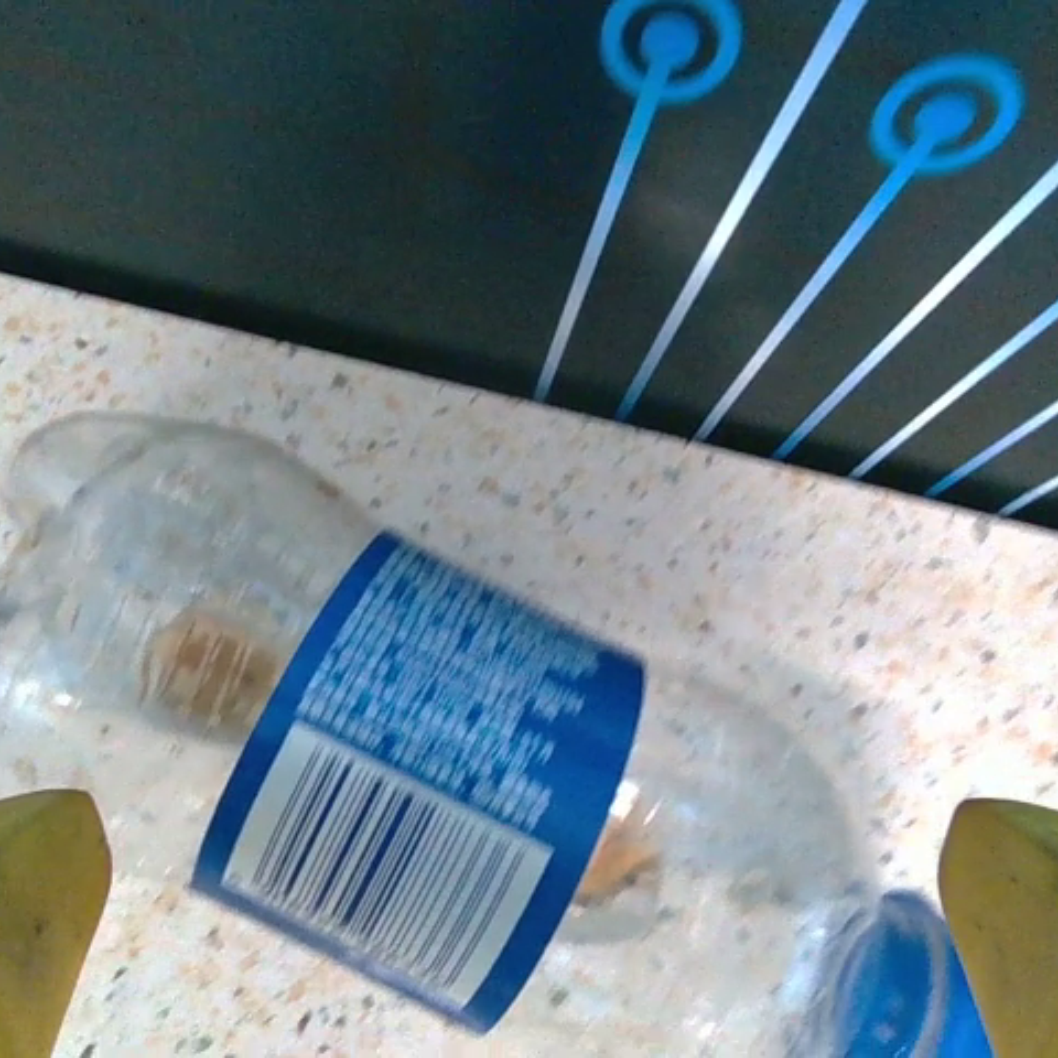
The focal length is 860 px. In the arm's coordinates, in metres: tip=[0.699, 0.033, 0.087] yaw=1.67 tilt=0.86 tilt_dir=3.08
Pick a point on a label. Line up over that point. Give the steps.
Label: at (413, 805)
Where the gripper would land: (517, 843)
Error right in the image ≈ -0.012 m
Error up in the image ≈ 0.004 m
Image right, in the arm's axes = (cos(yaw), sin(yaw)) = (cos(1.67), sin(1.67)) = (-0.099, 0.995)
Image up, in the arm's axes = (-sin(yaw), cos(yaw)) = (-0.995, -0.099)
Move = error right × image right + error up × image up = -0.012 × (-0.099, 0.995) + 0.004 × (-0.995, -0.099) = (-0.003, -0.012) m
Goal = tip + move = (0.699, 0.033) + (-0.003, -0.012) = (0.696, 0.021) m
Distance to move = √((-0.003)² + (-0.012)²) = 0.012 m
Lined up to begin with (within 0.02 m)? 0.012 < 0.02, so yes
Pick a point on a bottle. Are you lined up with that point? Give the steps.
Bottle: at (261, 781)
Where the gripper would land: (517, 843)
Error right in the image ≈ -0.028 m
Error up in the image ≈ 0.007 m
Image right, in the arm's axes = (cos(yaw), sin(yaw)) = (cos(1.67), sin(1.67)) = (-0.099, 0.995)
Image up, in the arm's axes = (-sin(yaw), cos(yaw)) = (-0.995, -0.099)
Move = error right × image right + error up × image up = -0.028 × (-0.099, 0.995) + 0.007 × (-0.995, -0.099) = (-0.004, -0.029) m
Goal = tip + move = (0.699, 0.033) + (-0.004, -0.029) = (0.695, 0.004) m
Distance to move = √((-0.004)² + (-0.029)²) = 0.029 m
Lined up (within 0.02 m)? 0.029 ≥ 0.02, so no
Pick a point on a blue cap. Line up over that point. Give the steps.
Blue cap: at (902, 1003)
Where the gripper would land: (517, 843)
Error right in the image ≈ 0.058 m
Error up in the image ≈ -0.020 m
Image right, in the arm's axes = (cos(yaw), sin(yaw)) = (cos(1.67), sin(1.67)) = (-0.099, 0.995)
Image up, in the arm's axes = (-sin(yaw), cos(yaw)) = (-0.995, -0.099)
Move = error right × image right + error up × image up = 0.058 × (-0.099, 0.995) + (-0.020) × (-0.995, -0.099) = (0.014, 0.060) m
Goal = tip + move = (0.699, 0.033) + (0.014, 0.060) = (0.713, 0.093) m
Distance to move = √(0.014² + 0.060²) = 0.062 m
Lined up to begin with (within 0.02 m)? 0.062 ≥ 0.02, so no
